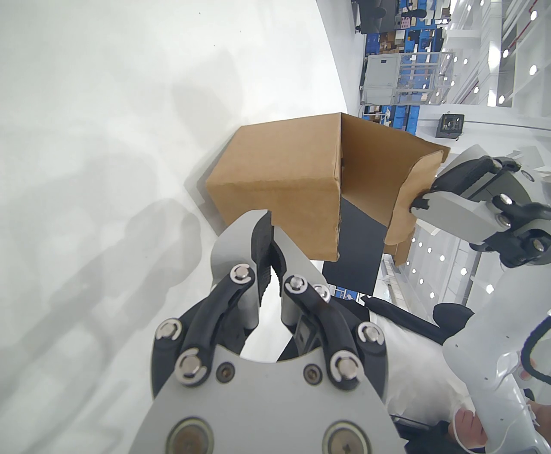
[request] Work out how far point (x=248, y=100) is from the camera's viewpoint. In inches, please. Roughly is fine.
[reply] around 7 inches
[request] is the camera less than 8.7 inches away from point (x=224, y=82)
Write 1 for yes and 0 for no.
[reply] 1
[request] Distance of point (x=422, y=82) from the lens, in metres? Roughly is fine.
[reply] around 5.06 metres
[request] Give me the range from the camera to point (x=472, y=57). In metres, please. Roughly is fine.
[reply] around 5.13 metres
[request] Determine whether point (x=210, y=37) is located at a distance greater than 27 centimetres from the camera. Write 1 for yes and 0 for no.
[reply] 0
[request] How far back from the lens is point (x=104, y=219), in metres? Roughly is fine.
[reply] around 0.10 metres
